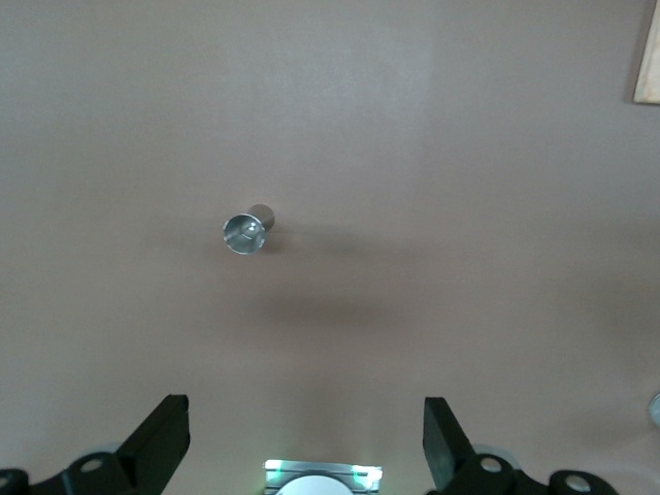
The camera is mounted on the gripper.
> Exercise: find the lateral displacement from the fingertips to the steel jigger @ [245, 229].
left: 3.7 inches
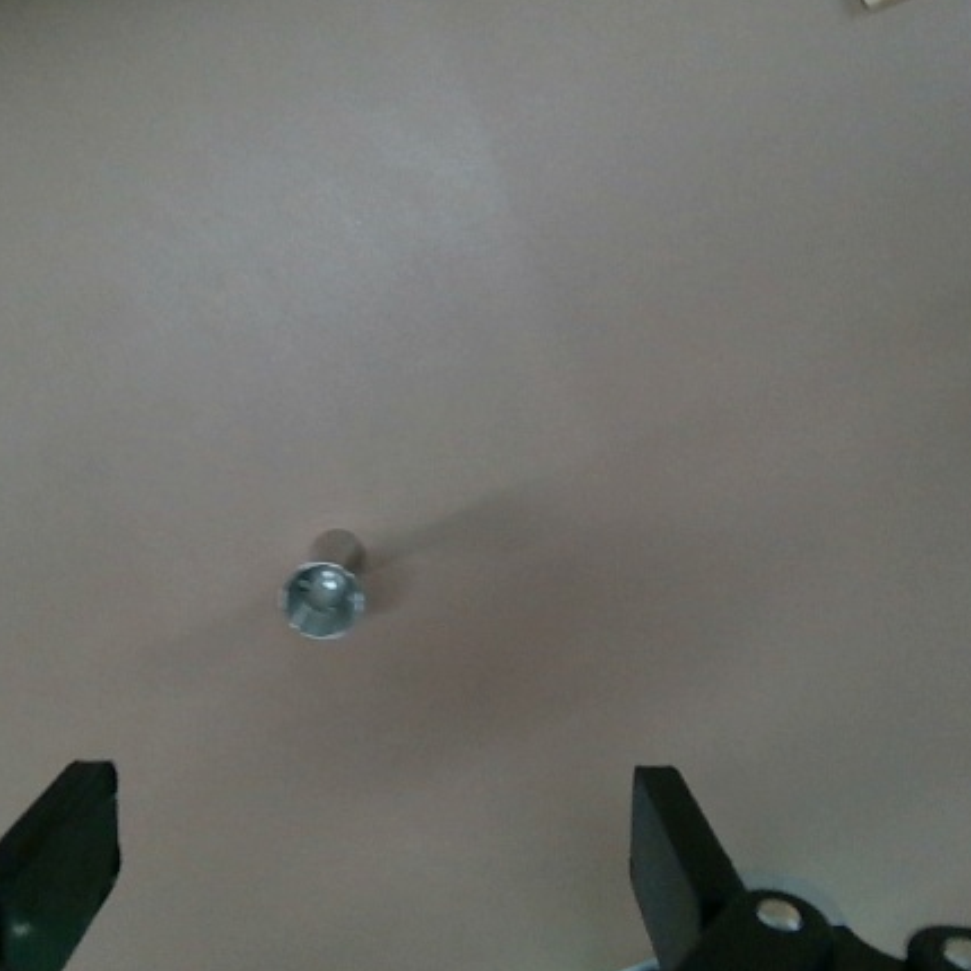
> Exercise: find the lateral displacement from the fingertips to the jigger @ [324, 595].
left: 2.3 inches
